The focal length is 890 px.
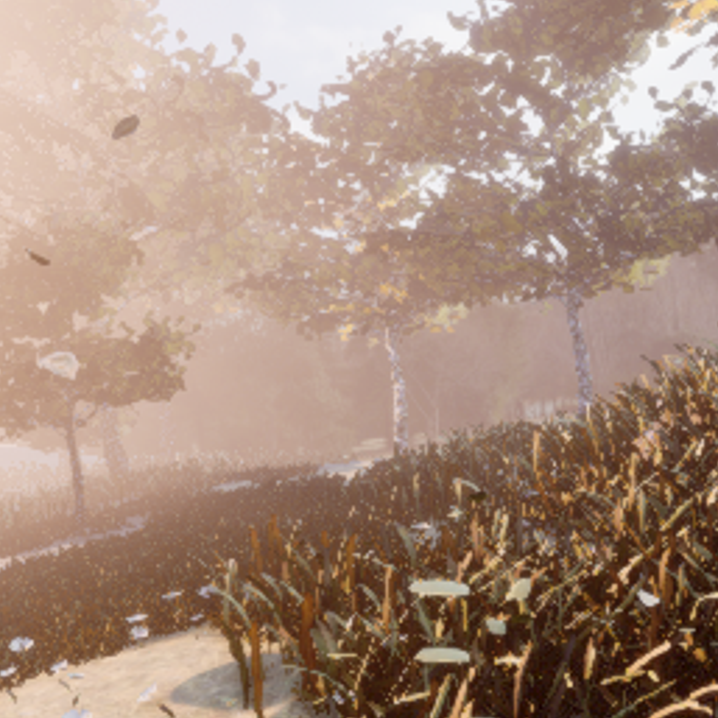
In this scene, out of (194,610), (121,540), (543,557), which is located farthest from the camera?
(121,540)

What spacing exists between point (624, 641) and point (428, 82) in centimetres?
3057

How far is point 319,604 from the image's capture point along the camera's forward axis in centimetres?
954

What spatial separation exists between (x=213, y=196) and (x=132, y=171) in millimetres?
13424

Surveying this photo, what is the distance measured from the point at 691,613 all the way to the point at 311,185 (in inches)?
1642

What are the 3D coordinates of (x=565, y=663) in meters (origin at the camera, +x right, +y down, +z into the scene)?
(1.67, 2.48, 7.15)

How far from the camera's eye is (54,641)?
423 inches

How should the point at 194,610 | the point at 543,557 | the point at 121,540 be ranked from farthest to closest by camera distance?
1. the point at 121,540
2. the point at 194,610
3. the point at 543,557

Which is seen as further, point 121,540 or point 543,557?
point 121,540

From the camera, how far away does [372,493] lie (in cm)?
2043

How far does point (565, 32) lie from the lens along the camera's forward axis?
2950 cm

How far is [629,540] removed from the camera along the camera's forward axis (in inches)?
368

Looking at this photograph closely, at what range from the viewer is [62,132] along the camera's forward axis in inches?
1342

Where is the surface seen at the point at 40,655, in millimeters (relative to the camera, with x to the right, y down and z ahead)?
(-3732, 3493, 10345)

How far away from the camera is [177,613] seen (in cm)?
1125

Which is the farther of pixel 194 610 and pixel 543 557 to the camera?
pixel 194 610

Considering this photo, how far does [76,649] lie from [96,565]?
620 cm

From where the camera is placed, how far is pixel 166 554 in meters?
16.6

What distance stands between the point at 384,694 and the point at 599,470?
4.93 m

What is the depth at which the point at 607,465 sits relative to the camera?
1268cm

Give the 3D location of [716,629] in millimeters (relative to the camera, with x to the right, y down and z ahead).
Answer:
(2926, 2234, 7241)

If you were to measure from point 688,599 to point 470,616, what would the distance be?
7.09 ft
